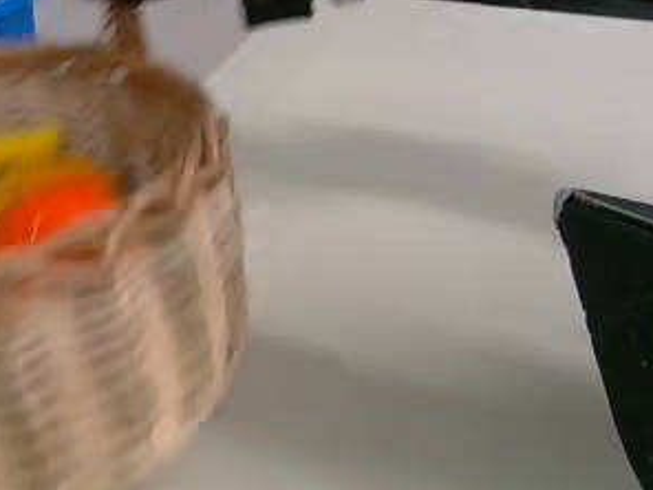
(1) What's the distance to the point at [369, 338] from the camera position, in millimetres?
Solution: about 382mm
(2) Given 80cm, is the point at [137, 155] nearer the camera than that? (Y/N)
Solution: Y
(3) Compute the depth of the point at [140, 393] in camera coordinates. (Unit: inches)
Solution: about 9.7in
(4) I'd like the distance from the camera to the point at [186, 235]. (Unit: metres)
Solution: about 0.245m
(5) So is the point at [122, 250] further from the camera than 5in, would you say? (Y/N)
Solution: Y
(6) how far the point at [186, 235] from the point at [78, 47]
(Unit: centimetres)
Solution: about 11.9cm
